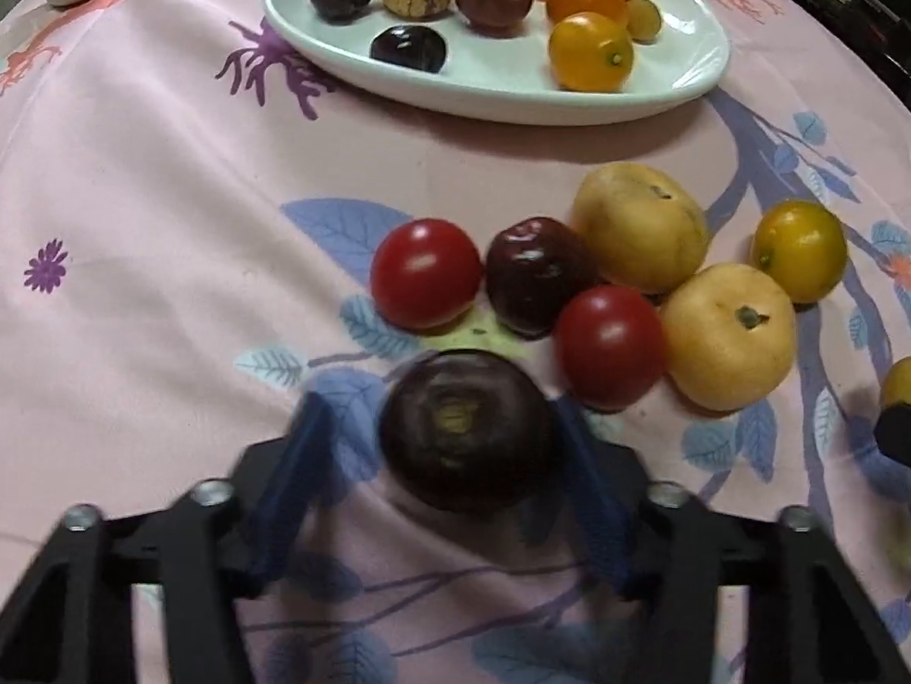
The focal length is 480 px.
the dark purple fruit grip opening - 0.038m.
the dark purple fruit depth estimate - 0.097m.
